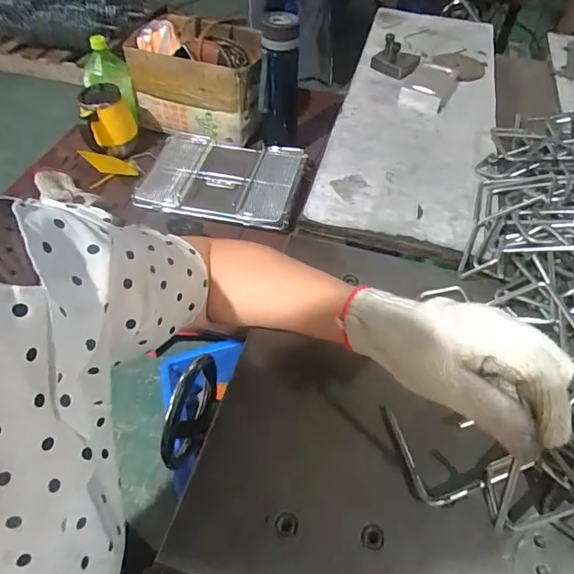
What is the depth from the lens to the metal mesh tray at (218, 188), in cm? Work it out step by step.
Opposite edges: (140, 180), (294, 202)
True span parallel to the image plane ~ 32.4 cm
Span in the image = sqrt((294 - 140)**2 + (202 - 180)**2) = 156 px
Focal length ~ 470 px
Depth = focal length * true span / span in the image = 470 * 32.4 / 156 = 97.6 cm
